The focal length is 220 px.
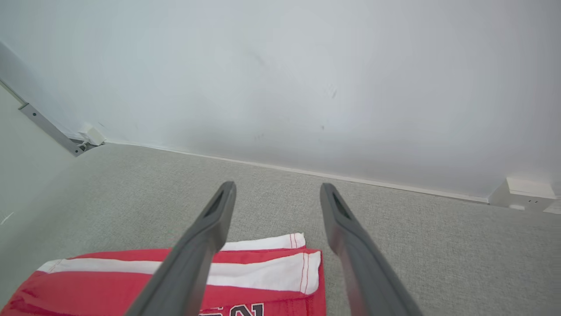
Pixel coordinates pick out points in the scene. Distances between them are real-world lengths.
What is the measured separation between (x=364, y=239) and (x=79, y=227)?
0.450m

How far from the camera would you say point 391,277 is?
63 millimetres

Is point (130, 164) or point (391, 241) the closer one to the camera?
point (391, 241)

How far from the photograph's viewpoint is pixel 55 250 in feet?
1.050

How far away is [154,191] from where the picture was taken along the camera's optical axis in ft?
1.164

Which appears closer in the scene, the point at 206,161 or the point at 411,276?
the point at 411,276

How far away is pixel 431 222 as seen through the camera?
242 millimetres

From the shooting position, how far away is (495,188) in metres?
0.436

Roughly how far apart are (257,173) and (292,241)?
0.130m

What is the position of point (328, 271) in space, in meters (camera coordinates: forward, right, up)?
(0.221, 0.050, -0.110)

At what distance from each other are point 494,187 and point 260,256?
509 millimetres

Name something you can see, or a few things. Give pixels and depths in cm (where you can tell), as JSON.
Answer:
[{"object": "wall", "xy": [280, 66]}, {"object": "garment", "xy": [271, 272], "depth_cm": 22.6}]

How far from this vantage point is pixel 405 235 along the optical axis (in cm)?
23.6

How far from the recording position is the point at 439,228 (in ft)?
0.769

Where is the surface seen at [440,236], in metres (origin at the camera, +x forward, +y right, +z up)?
(0.229, 0.172, -0.078)

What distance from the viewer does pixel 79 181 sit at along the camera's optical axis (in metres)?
0.442

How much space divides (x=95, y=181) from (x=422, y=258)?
556 mm
